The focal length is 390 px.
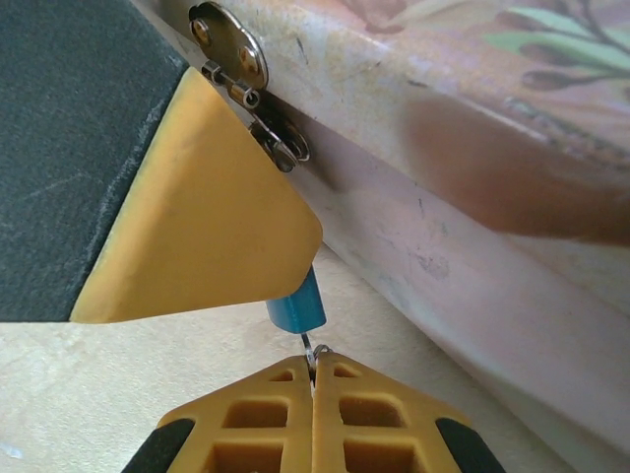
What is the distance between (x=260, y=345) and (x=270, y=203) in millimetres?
93

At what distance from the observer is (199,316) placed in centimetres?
15.3

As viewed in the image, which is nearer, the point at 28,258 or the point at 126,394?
the point at 28,258

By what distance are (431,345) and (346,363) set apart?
0.050m

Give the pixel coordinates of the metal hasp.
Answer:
(237, 64)

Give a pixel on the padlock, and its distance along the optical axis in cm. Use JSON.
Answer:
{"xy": [296, 308], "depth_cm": 8.0}

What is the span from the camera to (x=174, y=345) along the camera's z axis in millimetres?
151

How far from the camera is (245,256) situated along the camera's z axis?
2.39 inches

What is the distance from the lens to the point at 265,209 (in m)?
0.060

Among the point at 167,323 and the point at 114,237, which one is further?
the point at 167,323

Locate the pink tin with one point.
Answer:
(472, 197)

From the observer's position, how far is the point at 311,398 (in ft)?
0.233

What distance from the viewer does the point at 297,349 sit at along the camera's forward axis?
0.447ft

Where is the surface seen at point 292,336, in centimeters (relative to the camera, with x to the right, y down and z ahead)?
(-0.7, 3.7, 13.9)

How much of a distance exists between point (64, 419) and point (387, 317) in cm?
13.1

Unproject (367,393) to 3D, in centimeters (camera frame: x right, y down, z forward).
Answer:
(1.0, 3.0, 7.3)

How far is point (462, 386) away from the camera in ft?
0.381

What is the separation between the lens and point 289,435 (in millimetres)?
60

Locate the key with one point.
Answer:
(310, 349)

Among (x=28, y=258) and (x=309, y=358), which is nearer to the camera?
(x=28, y=258)
